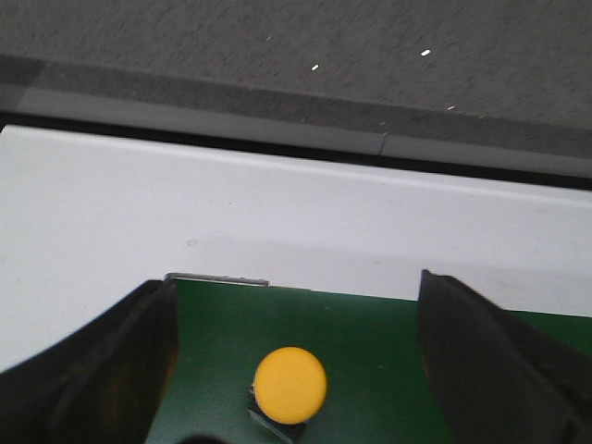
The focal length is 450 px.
A gripper closing on the yellow button located at (289, 385) needs an opening of about 3.8 cm.
From the viewpoint of this photo, the yellow button located at (289, 385) is 23.5 cm away.
The belt located at (370, 343) lies at roughly 32.5 cm from the camera.
